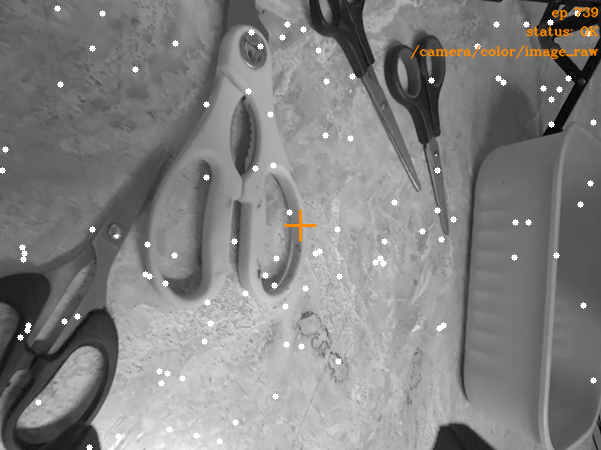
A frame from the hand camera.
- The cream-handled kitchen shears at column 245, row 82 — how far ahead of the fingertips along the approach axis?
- 11.6 centimeters.
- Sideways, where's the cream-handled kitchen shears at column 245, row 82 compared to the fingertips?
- 1.0 centimeters to the left.
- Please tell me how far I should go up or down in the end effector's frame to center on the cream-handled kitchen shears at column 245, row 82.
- 7.0 centimeters up.
